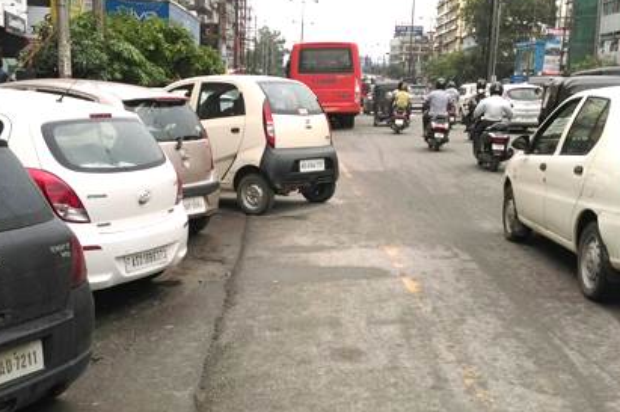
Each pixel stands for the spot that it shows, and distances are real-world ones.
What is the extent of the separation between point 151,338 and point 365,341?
1.48 metres

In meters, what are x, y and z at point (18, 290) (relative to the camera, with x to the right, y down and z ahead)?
(-1.32, 0.38, 3.79)

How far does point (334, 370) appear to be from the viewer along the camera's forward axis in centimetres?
503

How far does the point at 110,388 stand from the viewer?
4778 millimetres

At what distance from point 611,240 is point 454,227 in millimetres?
4078

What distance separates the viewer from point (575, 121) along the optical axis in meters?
7.32

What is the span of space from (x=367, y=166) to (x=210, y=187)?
822cm

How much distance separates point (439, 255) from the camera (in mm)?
8422

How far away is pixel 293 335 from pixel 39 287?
220 centimetres

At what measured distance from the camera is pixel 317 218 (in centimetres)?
1080

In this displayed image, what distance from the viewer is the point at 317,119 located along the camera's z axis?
1131 cm

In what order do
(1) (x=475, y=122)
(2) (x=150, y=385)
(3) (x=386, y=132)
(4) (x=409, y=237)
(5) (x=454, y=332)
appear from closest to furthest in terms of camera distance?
(2) (x=150, y=385) → (5) (x=454, y=332) → (4) (x=409, y=237) → (1) (x=475, y=122) → (3) (x=386, y=132)

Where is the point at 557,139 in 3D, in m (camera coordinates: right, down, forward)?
(2.29, -0.61, 7.74)

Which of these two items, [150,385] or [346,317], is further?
[346,317]

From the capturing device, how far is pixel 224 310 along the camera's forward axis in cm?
643

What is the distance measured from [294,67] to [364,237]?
19.1 meters

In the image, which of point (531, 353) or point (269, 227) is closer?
point (531, 353)

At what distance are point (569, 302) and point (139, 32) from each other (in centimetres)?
1625

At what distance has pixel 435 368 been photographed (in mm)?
5044

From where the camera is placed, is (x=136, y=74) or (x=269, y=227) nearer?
(x=269, y=227)

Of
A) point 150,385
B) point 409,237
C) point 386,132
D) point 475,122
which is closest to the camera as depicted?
point 150,385

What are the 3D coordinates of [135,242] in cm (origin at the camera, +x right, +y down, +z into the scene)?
(-131, 27, 624)

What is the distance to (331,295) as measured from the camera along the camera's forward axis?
684 cm
